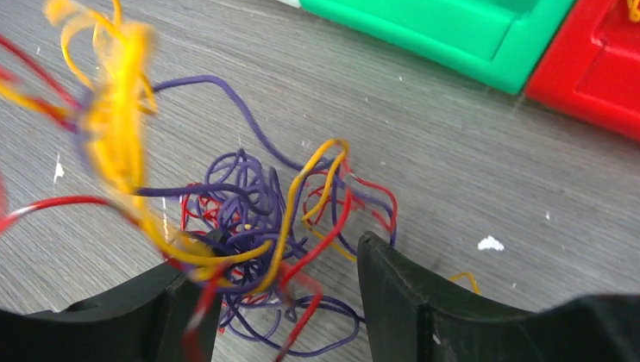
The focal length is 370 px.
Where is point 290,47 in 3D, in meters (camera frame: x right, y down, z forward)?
(-0.019, -0.083, 0.234)

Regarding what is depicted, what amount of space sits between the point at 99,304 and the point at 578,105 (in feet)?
0.566

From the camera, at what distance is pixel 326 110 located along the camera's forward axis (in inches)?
8.44

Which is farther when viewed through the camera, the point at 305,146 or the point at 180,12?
the point at 180,12

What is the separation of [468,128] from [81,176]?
0.248 meters

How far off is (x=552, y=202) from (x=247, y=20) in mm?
207

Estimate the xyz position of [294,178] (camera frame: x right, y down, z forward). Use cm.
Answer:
(-1.4, -0.1, 20.7)

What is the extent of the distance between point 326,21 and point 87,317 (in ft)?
0.706

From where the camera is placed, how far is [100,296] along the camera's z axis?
0.079 m

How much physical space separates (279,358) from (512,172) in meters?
0.143

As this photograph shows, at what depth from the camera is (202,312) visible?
0.348 ft

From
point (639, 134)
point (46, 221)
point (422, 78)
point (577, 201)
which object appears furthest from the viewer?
point (46, 221)

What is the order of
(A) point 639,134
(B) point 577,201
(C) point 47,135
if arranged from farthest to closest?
(C) point 47,135, (B) point 577,201, (A) point 639,134

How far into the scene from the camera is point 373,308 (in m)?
0.119

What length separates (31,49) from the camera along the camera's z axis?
0.305 metres

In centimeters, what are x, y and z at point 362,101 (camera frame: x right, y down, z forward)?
(2.3, -4.4, 21.0)

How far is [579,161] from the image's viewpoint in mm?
174

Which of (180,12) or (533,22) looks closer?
(533,22)

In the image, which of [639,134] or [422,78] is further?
[422,78]

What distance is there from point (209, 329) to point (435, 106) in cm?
15.3

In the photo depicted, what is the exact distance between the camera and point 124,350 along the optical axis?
5.9 cm

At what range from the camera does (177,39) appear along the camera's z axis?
0.860 ft

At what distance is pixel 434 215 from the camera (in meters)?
0.183
